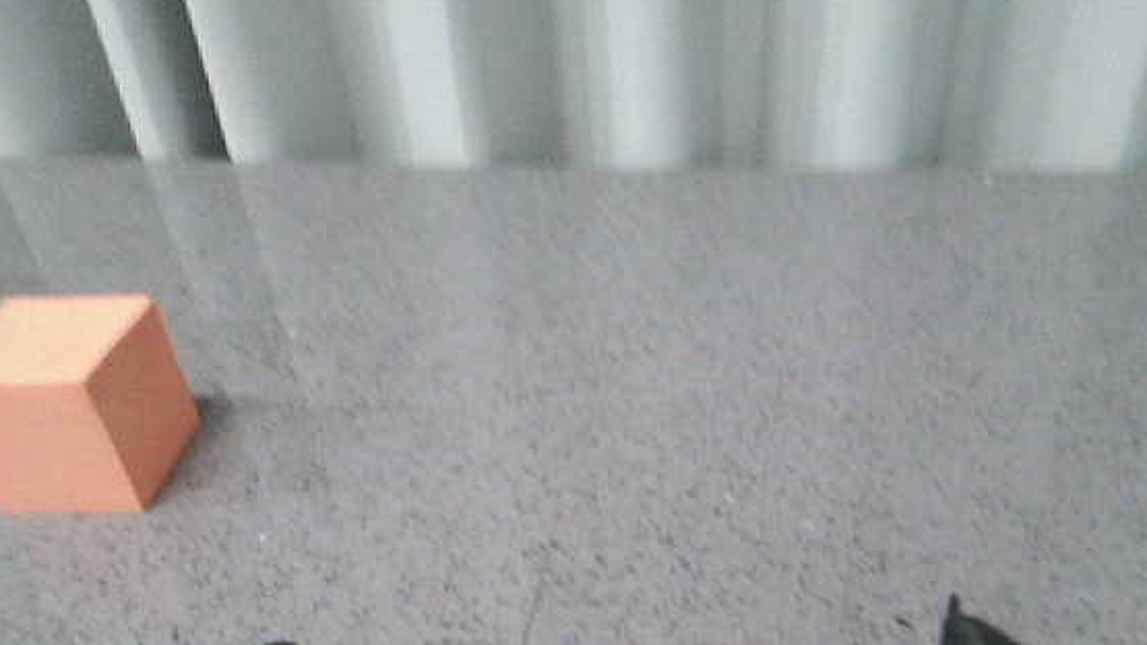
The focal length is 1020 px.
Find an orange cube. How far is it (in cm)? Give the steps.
Position in the image: (73, 416)
Endpoints: (72, 296), (72, 511)
Size in pixels = 511 - 296 = 215 px
Physical size ≈ 8.5 cm
Distance from the camera = focal length · physical size / size in pixels = 1020 · 8.5 / 215 = 40.3 cm
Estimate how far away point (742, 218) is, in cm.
57.6
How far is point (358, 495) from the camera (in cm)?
40.0
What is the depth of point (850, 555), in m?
0.360
